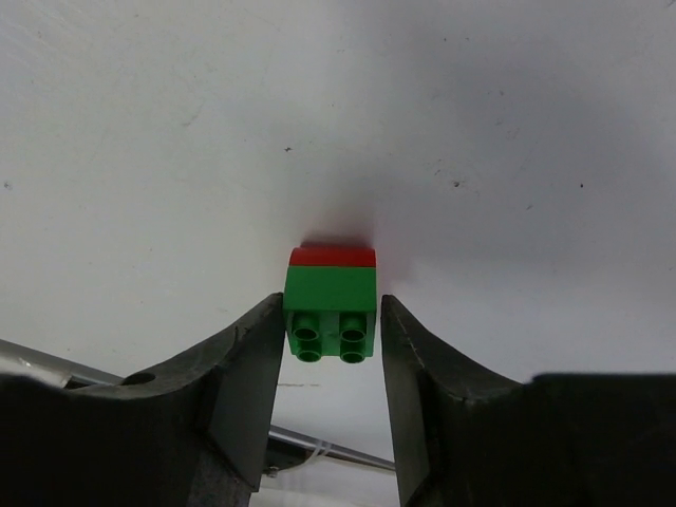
Side to side, the width of the small green brick seen at 330,301 is about 31 mm.
Looking through the camera, the small green brick seen at 330,301 is about 139 mm away.
